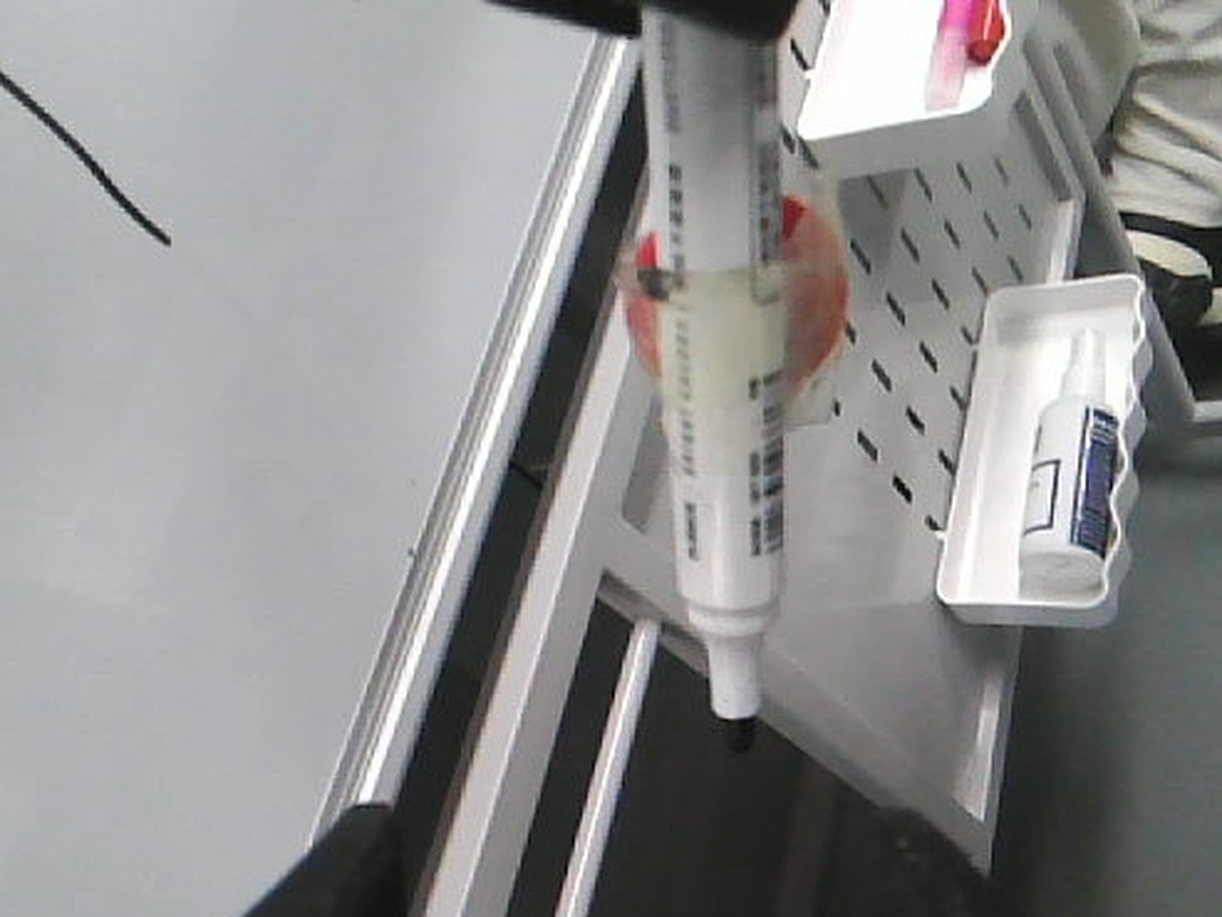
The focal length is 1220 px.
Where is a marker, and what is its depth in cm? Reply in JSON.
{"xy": [710, 80], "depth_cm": 12.5}
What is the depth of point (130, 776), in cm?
27.0
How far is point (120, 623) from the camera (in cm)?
27.0
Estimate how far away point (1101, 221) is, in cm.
84.9
